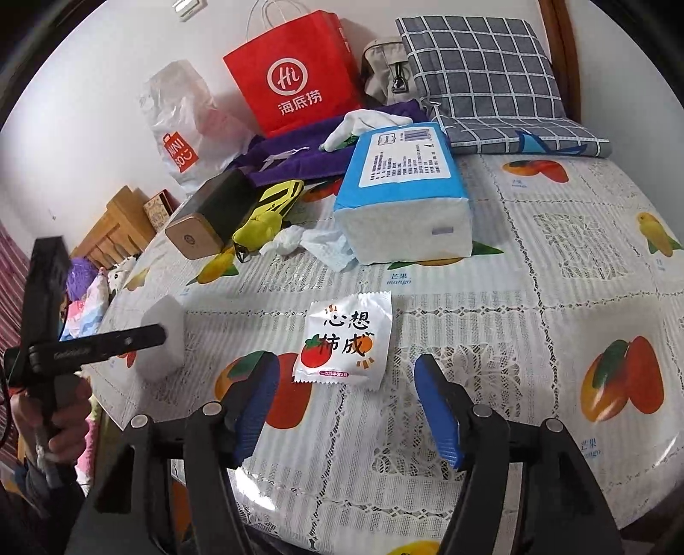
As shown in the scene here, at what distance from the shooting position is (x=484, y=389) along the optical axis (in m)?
0.121

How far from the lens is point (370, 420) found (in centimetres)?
13.3

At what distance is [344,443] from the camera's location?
12.9 centimetres

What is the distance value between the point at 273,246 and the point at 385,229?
0.112 metres

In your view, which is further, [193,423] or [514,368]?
[514,368]

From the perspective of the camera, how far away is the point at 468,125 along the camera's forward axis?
0.288m

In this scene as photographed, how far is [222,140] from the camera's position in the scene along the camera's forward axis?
0.460 metres

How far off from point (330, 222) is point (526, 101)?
15.74 inches

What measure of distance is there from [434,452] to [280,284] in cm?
17.8

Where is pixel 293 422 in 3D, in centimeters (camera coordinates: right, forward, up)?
(-3.3, 14.6, -8.1)

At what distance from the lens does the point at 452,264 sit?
0.590 ft

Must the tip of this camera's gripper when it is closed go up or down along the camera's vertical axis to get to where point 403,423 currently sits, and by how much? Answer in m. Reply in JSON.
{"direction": "down", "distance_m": 0.035}

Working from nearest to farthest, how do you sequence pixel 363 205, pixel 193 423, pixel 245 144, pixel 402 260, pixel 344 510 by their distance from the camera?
pixel 193 423 < pixel 344 510 < pixel 363 205 < pixel 402 260 < pixel 245 144

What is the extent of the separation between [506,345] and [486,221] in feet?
0.373

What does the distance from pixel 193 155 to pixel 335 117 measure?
320 mm

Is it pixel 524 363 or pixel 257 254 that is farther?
pixel 257 254

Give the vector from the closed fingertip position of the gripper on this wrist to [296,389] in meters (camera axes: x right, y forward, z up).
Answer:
(-0.034, 0.030, -0.027)

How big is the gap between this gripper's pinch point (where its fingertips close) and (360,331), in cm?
3.9

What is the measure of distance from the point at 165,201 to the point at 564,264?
3.645 feet

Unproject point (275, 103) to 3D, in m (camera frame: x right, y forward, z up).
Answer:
(-0.148, 0.435, 0.388)

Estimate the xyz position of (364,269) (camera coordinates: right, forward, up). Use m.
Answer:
(0.013, 0.204, 0.016)

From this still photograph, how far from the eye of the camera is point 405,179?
0.533ft

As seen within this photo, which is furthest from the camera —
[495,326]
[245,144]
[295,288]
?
[245,144]

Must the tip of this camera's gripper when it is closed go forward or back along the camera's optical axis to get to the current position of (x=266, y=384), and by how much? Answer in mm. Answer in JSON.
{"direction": "back", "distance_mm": 36}

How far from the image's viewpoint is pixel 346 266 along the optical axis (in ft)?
0.697

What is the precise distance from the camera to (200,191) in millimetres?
324

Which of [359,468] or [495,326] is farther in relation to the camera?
[495,326]
